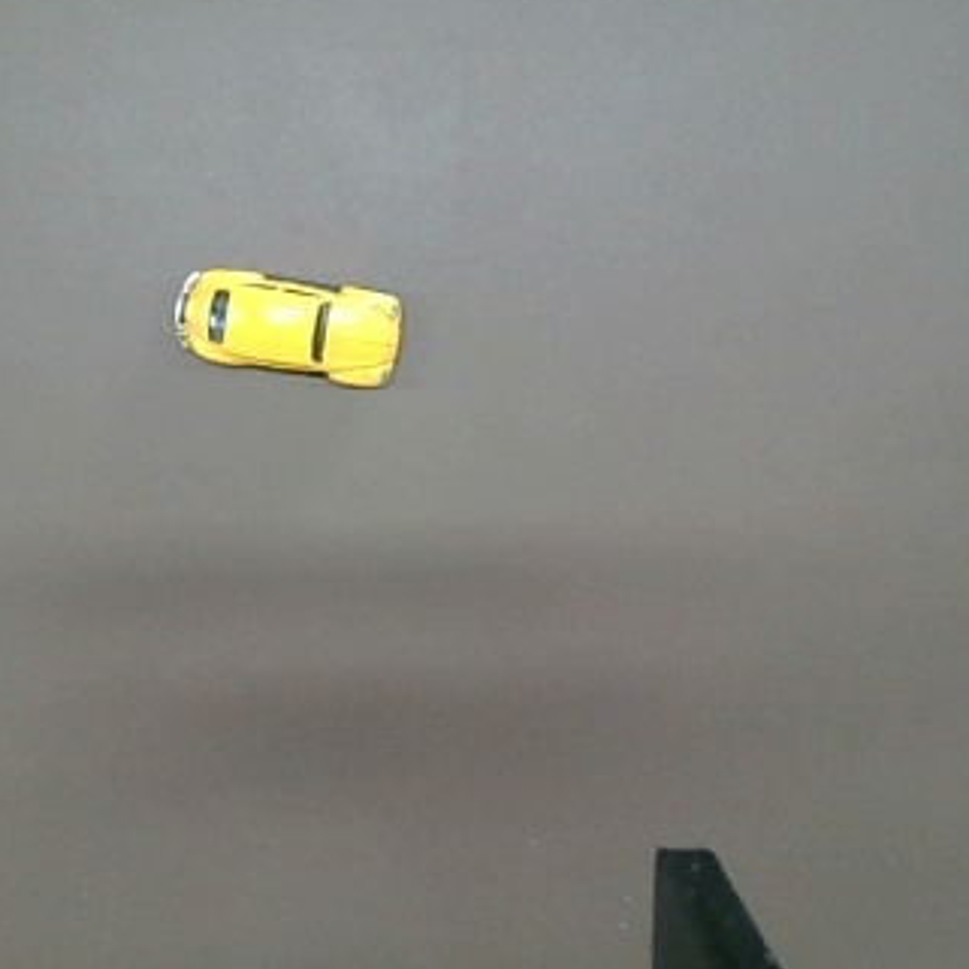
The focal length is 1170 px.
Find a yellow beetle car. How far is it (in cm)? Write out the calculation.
Position in the image: (246, 321)
Edge pixels: (175, 305), (398, 344)
Apparent span = sqrt((398 - 175)**2 + (344 - 305)**2) = 226 px
Real span ~ 11.1 cm
Depth = focal length * real span / apparent span = 1170 * 11.1 / 226 = 57.5 cm
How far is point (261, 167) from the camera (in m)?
0.584
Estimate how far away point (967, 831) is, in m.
0.621
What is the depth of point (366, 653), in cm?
60.9
